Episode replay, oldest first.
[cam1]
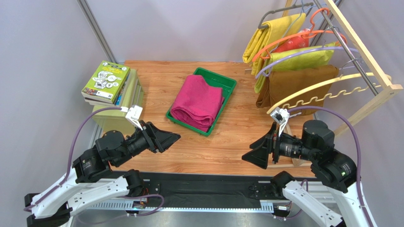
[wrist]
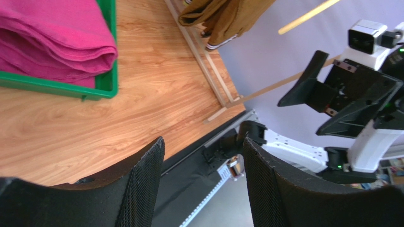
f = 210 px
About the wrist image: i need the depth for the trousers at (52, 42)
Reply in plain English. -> The trousers at (52, 42) sit 304 millimeters from the camera.
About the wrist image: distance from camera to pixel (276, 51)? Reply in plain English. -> The depth of pixel (276, 51) is 774 millimeters.
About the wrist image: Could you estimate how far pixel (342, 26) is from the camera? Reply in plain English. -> Pixel (342, 26) is at a depth of 641 millimeters.
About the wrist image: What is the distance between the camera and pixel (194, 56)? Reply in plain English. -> The z-distance from the camera to pixel (194, 56) is 726 millimeters.
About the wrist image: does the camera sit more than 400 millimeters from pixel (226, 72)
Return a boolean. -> True
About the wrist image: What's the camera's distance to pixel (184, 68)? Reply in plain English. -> Pixel (184, 68) has a depth from the camera of 671 millimeters.
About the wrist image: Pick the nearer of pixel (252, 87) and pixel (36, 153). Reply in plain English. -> Between pixel (252, 87) and pixel (36, 153), the one closer to the camera is pixel (36, 153).
